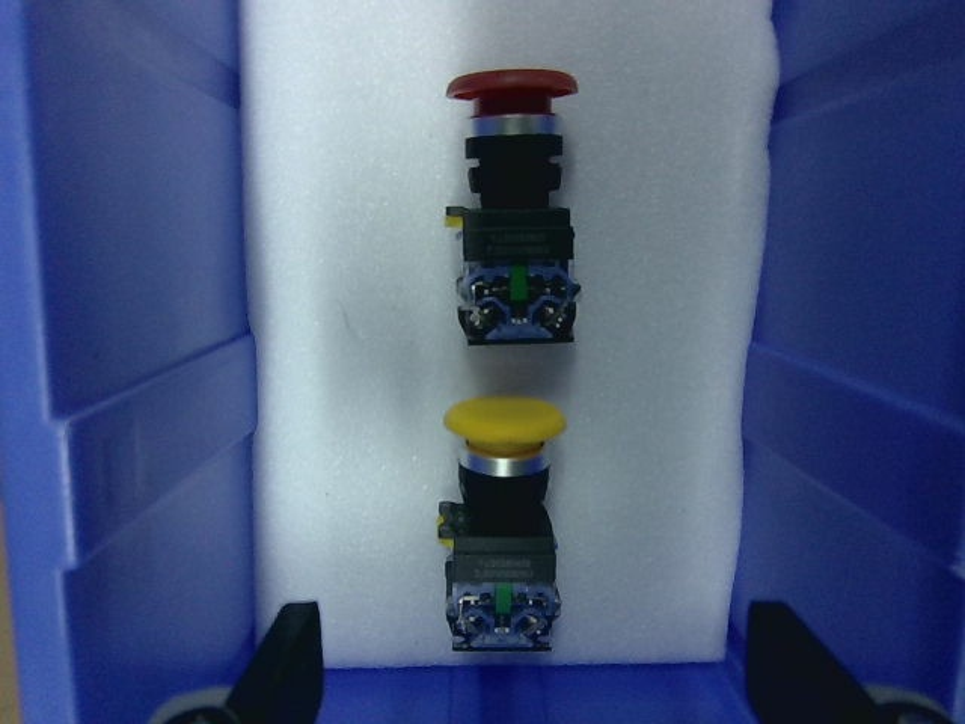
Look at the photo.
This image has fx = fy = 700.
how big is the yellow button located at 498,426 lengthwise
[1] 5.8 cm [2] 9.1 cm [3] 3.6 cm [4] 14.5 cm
[3]

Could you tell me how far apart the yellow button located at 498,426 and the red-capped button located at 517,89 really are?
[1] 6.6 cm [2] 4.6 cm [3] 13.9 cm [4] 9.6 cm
[4]

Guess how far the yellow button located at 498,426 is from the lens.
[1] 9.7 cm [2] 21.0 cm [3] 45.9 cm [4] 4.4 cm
[2]

